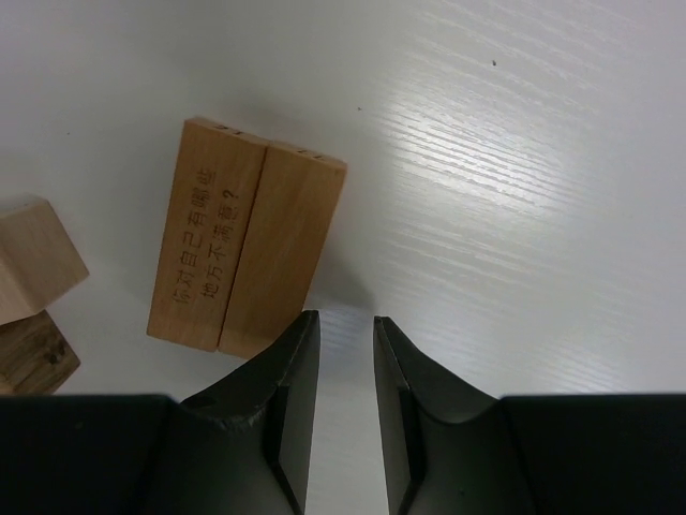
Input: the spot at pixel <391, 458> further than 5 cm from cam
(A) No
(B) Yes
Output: (B)
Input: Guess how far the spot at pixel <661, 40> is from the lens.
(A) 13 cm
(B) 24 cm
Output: (A)
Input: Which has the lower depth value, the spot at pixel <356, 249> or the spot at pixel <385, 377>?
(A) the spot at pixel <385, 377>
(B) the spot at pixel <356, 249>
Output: (A)
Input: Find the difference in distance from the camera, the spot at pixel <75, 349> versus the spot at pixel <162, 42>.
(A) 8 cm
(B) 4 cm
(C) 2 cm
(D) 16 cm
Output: (B)
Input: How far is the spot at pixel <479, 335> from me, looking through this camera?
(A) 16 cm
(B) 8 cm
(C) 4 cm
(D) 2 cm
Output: (A)
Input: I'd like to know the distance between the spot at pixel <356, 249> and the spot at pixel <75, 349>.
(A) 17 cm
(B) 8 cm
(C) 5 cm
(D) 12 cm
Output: (D)
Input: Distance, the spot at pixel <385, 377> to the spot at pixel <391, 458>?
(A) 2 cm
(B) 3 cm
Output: (A)
